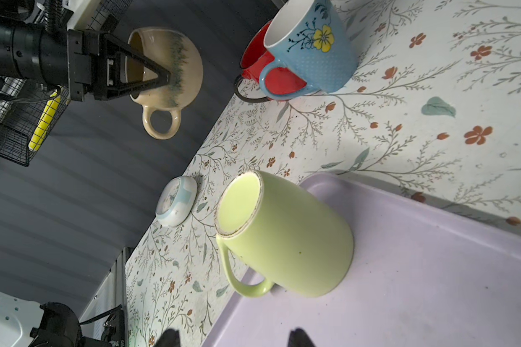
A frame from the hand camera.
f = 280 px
[request] Would a rightward swipe starting at the tan mug seen at 163,44, as seen by the camera, head toward the handle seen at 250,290?
[reply] Yes
[request] If this photo were flipped upside down, would the yellow-green mug seen at 278,227 appear below the blue flowered mug seen at 305,40?
[reply] No
[request] If something is placed just right of the handle in the picture, is it on the side of the handle that faces the tan mug seen at 163,44?
[reply] No
[request] Suppose someone insists the yellow-green mug seen at 278,227 is not closer to the camera than the tan mug seen at 163,44. Are they wrong or right?
[reply] Wrong
[request] Suppose the gripper picks items starting from the bottom of the frame and working up. Which of the yellow-green mug seen at 278,227 or the blue flowered mug seen at 305,40 does it pick first?
[reply] The yellow-green mug
